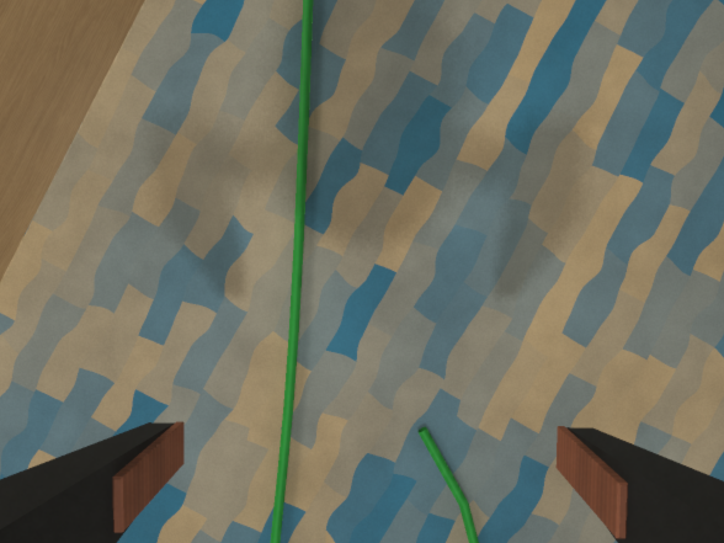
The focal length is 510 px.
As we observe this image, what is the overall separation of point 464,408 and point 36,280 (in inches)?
8.37

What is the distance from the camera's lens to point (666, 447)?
0.805ft

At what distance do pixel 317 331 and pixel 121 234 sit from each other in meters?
0.103

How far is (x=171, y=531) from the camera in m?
0.246

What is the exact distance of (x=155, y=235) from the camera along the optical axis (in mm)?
243

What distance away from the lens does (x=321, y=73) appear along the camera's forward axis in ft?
0.792

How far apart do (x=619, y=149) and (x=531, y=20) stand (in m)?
0.074

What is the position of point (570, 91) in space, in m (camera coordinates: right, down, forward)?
(0.099, -0.085, 0.242)

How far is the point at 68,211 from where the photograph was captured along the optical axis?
9.56 inches

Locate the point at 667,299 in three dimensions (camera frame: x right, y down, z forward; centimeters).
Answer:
(14.8, 1.4, 24.4)

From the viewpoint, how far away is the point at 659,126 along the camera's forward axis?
242mm

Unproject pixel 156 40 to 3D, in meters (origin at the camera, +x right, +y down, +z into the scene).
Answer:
(-0.096, -0.108, 0.241)

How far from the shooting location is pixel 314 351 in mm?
244

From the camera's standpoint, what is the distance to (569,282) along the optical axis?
0.800ft

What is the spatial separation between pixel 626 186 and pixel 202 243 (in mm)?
204

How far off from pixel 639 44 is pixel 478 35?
0.077 metres

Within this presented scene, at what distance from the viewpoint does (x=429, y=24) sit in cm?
24.1

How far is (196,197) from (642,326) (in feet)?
0.729
